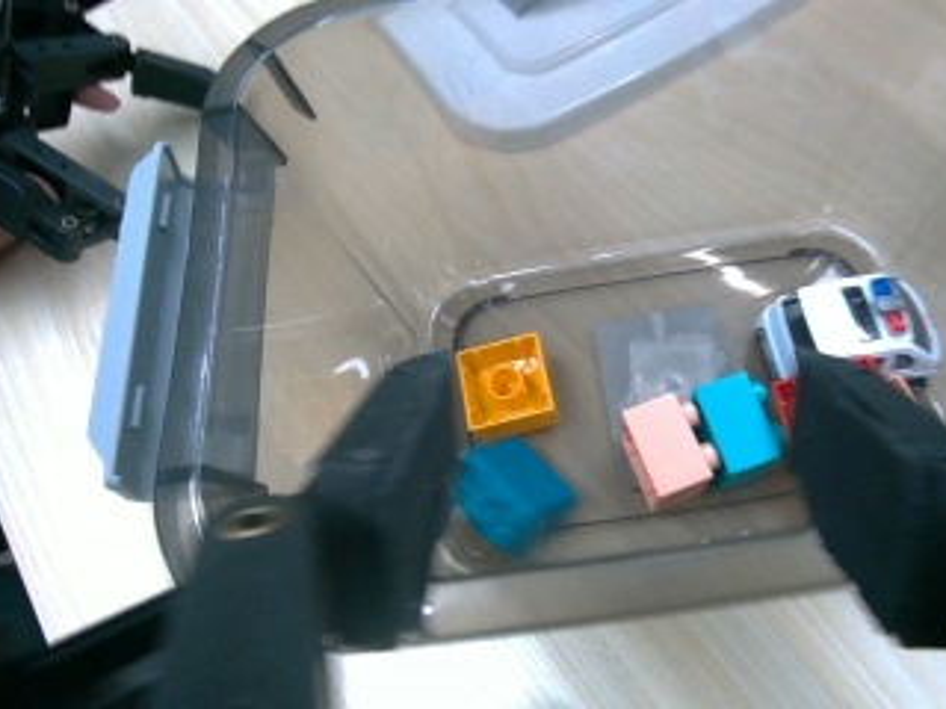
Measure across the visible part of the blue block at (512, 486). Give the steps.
True size ≈ 3.3 cm
Opposite edges: (475, 524), (540, 459)
Size in the image = √((540 − 475)² + (524 − 459)²) = 92 px
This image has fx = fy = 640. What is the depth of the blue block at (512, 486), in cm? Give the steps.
Distance = focal length × true size ÷ size in the image = 640 × 3.3 ÷ 92 = 23.0 cm
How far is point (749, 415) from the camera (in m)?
0.215
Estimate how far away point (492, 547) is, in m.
0.233
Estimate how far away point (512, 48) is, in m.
0.329
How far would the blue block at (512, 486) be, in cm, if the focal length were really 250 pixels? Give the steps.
Distance = focal length × true size ÷ size in the image = 250 × 3.3 ÷ 92 = 9.0 cm
